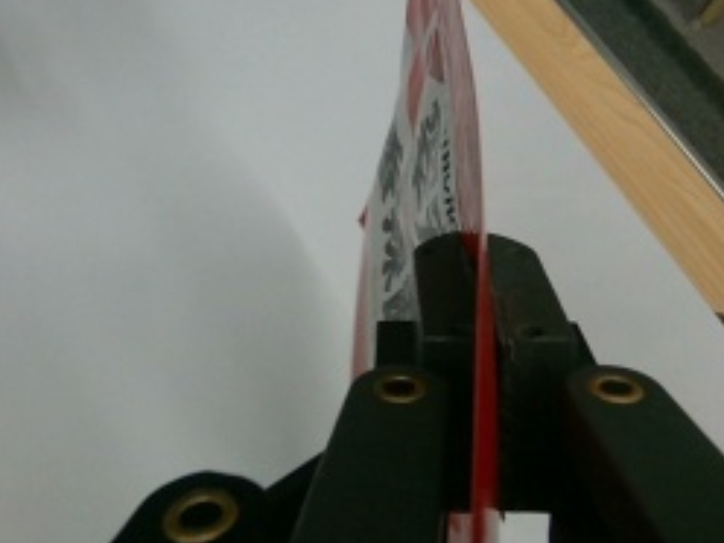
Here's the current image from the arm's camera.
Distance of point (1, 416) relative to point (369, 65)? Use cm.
It's about 30.1 cm.
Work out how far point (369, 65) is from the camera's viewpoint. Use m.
That's 0.437 m.
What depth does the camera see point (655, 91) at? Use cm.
127.6 cm or so.
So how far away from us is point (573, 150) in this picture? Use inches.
That's 16.9 in.
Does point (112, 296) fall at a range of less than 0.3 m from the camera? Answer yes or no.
No
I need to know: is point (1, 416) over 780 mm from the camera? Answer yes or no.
No
